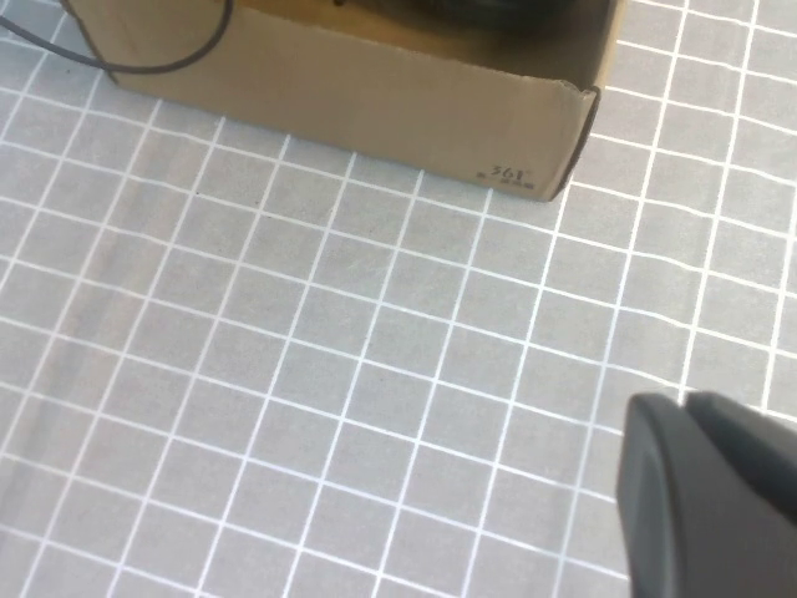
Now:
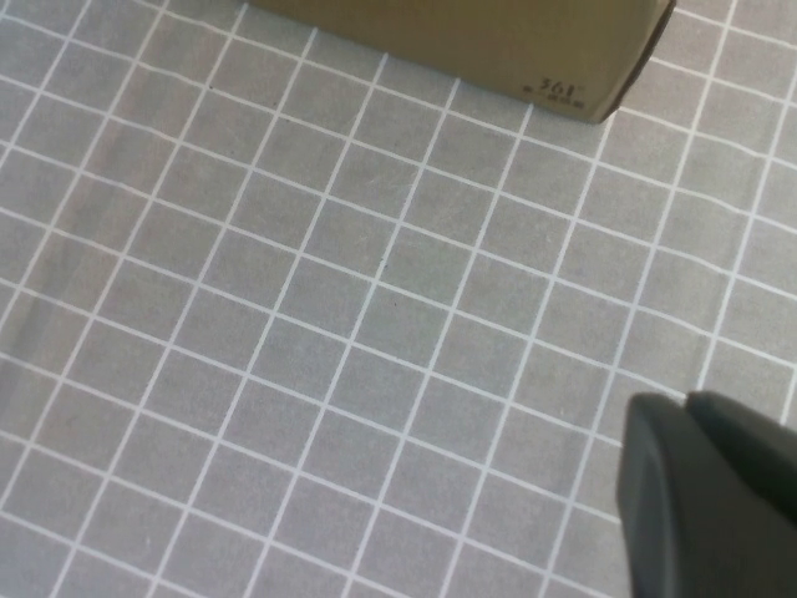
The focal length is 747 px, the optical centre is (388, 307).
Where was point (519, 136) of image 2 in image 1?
[484, 215]
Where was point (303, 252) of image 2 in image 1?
[291, 337]
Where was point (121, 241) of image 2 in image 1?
[121, 340]
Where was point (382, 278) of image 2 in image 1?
[367, 355]
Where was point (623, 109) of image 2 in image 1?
[575, 183]
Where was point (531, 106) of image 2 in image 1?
[491, 189]
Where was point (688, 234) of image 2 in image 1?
[647, 293]
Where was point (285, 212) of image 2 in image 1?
[273, 301]
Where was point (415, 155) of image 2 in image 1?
[389, 239]
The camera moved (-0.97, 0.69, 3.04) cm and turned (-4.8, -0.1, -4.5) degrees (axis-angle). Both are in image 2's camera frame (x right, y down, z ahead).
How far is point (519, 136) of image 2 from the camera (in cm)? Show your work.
Match in image 1: (484, 215)
Lens distortion: small
With the camera's turn undone = (484, 215) rotated by (4.8, 0.1, 4.5) degrees = (496, 159)
Shift in x = 496 - 519 = -23 px
Pixels from centre = 496 - 388 = 108 px
Depth = (focal length * move right - pixels from centre * move ahead) / shift = (747 * (-0.97) - 108 * 3.04) / (-23) = (-724.59 - 328.32) / (-23) = -1052.91 / (-23) = 45.8 cm
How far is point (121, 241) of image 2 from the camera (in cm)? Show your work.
Match in image 1: (121, 340)
Lens distortion: small
With the camera's turn undone = (121, 340) rotated by (4.8, 0.1, 4.5) degrees = (123, 256)
Shift in y = 256 - 241 = 15 px
Pixels from centre = 256 - 307 = -51 px
Depth = (focal length * move down - pixels from centre * move ahead) / shift = (747 * 0.69 - (-51) * 3.04) / 15 = (515.43 - (-155.04)) / 15 = 670.47 / 15 = 44.7 cm
